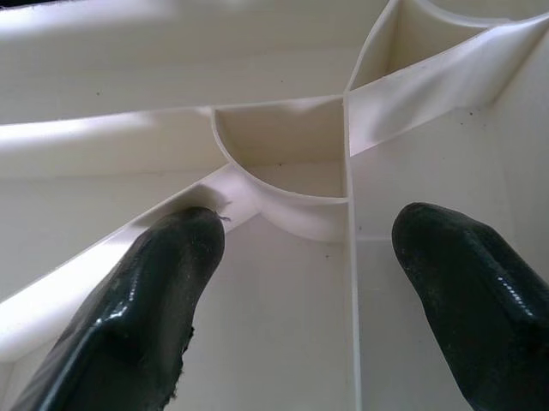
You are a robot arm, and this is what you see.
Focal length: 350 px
Prompt: Verify: the spot at pixel <149, 239> has smaller depth from the camera than the spot at pixel <463, 93>.
A) No B) Yes
Response: B

Prompt: Can you tell how far the spot at pixel <401, 117> is from the camera?
A) 0.162 m B) 0.116 m C) 0.227 m
Response: B

Prompt: How far does the camera sit from the spot at pixel <223, 122>?
A) 0.057 m B) 0.101 m
Response: B

